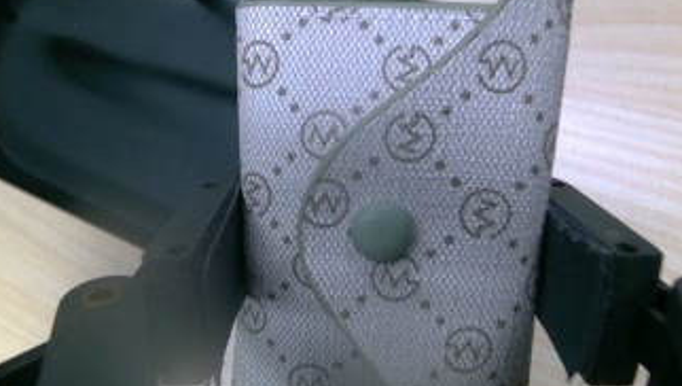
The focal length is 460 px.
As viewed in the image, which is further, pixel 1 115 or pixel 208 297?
pixel 1 115

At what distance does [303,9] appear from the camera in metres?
0.070

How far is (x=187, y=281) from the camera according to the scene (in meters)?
0.067

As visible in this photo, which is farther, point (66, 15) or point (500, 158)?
point (66, 15)

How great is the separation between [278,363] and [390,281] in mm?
26

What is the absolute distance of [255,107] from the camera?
0.247 feet

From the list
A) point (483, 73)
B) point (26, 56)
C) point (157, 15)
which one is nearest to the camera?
point (483, 73)

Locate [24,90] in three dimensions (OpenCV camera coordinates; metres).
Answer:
(-0.205, -0.067, 0.291)

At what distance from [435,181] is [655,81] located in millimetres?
186

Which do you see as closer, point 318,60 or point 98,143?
point 318,60

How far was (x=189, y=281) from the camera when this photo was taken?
6.7 cm

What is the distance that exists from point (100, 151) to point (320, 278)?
24.5cm

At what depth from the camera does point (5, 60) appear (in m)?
0.296

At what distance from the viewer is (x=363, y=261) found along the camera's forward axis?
77 mm

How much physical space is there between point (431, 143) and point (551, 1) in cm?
2.7

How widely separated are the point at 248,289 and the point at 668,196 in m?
0.197

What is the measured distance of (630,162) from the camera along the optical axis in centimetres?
20.4

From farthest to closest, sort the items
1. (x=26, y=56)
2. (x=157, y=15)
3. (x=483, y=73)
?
1. (x=26, y=56)
2. (x=157, y=15)
3. (x=483, y=73)

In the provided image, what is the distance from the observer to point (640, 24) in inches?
8.03

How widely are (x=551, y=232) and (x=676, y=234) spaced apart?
0.161 metres

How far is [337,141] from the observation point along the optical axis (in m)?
0.073

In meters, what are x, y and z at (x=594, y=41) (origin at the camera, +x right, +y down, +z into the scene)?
(0.116, -0.070, 0.209)

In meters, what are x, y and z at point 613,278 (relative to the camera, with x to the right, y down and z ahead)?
(0.039, 0.012, 0.067)
